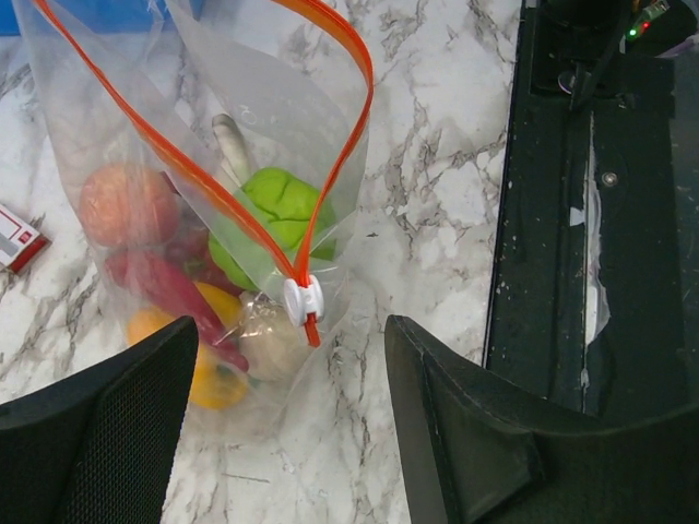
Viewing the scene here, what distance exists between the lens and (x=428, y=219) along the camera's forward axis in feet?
1.233

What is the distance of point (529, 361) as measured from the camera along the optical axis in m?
0.328

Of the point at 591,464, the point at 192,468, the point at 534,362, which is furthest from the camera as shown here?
the point at 534,362

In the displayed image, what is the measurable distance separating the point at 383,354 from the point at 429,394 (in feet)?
0.754

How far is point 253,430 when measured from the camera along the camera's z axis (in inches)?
12.30

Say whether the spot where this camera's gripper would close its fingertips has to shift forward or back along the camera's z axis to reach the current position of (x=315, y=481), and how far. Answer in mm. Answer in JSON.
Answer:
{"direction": "forward", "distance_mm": 151}

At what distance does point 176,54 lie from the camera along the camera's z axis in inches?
18.16

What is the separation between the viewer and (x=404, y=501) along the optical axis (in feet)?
0.964

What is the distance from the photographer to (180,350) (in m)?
0.127

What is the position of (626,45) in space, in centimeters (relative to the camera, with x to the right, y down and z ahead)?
(24.3, -19.1, 43.5)

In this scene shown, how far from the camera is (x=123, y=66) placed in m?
0.448

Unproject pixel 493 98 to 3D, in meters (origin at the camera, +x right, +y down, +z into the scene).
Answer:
(0.124, -0.142, 0.424)

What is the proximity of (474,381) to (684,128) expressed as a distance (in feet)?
1.350

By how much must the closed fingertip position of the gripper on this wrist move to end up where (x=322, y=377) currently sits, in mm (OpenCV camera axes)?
(0, 59, 179)

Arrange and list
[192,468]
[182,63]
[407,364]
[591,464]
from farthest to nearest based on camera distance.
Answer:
[182,63] > [192,468] > [407,364] > [591,464]

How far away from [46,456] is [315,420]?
0.265m

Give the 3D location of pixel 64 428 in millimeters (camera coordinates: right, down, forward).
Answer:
(-43, 25, 68)

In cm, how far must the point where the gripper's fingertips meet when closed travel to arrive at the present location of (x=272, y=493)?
19.8

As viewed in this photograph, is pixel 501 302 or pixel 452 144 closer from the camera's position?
pixel 501 302

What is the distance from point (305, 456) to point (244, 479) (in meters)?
0.042

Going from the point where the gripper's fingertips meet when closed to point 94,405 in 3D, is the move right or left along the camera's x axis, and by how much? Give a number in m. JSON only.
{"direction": "left", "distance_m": 0.025}

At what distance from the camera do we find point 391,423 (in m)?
0.313

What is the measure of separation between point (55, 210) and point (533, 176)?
402mm

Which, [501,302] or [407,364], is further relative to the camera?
[501,302]

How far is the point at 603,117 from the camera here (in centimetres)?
40.6
